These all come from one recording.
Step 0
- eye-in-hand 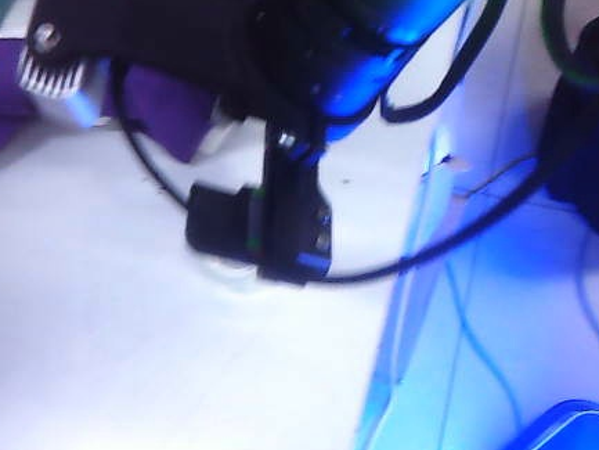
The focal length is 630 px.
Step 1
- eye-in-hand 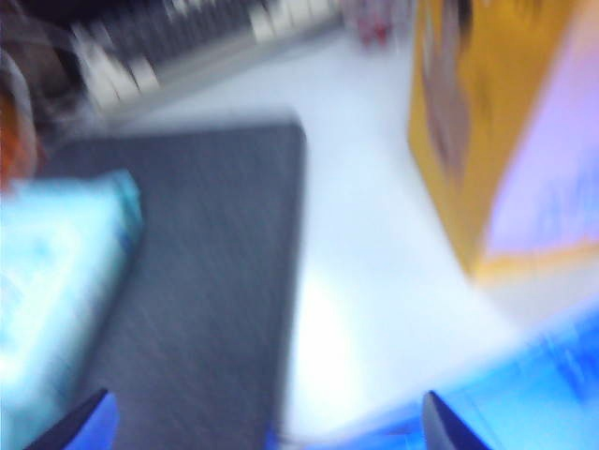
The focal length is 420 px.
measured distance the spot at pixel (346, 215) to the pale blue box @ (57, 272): 21.5 cm
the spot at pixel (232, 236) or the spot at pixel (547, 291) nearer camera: the spot at pixel (547, 291)
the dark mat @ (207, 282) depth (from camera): 31.0 cm
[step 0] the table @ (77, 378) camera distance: 34.4 cm
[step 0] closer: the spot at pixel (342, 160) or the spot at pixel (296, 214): the spot at pixel (296, 214)
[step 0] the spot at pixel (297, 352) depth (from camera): 33.7 cm
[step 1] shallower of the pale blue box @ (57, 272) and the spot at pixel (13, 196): the pale blue box @ (57, 272)
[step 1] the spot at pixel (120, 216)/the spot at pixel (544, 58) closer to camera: the spot at pixel (544, 58)
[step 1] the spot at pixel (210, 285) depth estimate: 30.8 cm
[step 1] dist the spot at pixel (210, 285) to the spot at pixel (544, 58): 24.3 cm
